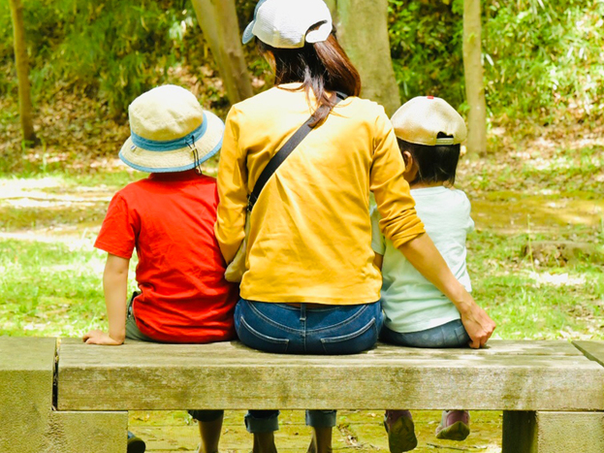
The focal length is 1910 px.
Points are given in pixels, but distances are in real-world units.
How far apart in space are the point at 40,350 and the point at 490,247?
39.5 feet

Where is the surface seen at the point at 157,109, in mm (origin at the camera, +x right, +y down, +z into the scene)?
(-462, -375, 6111)

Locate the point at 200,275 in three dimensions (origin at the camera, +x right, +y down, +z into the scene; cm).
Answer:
(-33, 16, 614)

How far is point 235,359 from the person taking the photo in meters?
5.63

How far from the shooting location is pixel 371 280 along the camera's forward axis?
589 centimetres

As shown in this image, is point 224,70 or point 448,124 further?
point 224,70

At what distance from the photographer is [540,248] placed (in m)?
16.1

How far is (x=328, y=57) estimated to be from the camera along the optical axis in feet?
19.3

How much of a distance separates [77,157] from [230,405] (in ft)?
87.6

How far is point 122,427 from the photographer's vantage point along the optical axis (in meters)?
5.54

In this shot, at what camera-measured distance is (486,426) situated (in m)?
8.87

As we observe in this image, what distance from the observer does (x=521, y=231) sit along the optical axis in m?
19.1

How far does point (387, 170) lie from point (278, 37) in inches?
20.7

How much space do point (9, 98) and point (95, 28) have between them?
3141mm

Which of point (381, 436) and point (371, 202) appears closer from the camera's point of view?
point (371, 202)

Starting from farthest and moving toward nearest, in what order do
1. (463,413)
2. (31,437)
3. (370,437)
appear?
(370,437) → (463,413) → (31,437)

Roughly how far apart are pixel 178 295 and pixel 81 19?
104 ft

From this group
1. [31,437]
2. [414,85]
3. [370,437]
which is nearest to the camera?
[31,437]

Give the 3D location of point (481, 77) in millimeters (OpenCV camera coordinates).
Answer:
(2650, -2206, 28178)

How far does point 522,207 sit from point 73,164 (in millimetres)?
11451

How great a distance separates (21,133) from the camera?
34.2 meters

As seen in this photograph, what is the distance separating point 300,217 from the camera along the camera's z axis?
18.6 feet

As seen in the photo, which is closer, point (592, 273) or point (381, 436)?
point (381, 436)
